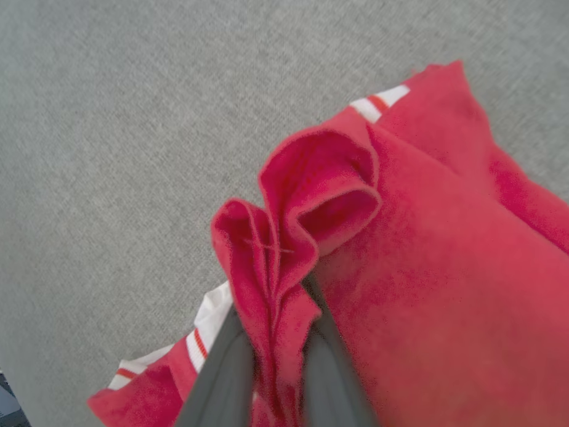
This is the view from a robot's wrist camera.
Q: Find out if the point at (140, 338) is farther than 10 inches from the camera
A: no
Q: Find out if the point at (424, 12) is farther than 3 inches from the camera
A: yes
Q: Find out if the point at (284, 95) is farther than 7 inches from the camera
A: no
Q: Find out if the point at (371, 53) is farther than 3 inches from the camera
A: yes
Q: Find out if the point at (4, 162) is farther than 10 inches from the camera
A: no
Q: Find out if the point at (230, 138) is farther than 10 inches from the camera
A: no
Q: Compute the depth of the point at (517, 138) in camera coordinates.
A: Around 4.3 inches.
